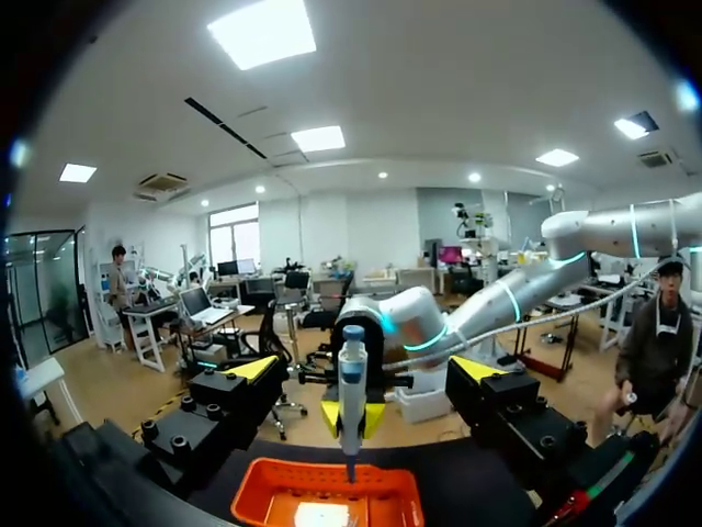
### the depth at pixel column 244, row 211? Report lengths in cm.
Estimated at 487cm.

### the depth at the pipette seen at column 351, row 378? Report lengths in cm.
Estimated at 18cm.

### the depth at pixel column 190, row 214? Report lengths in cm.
Estimated at 457cm.

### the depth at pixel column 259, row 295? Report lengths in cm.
Estimated at 470cm.

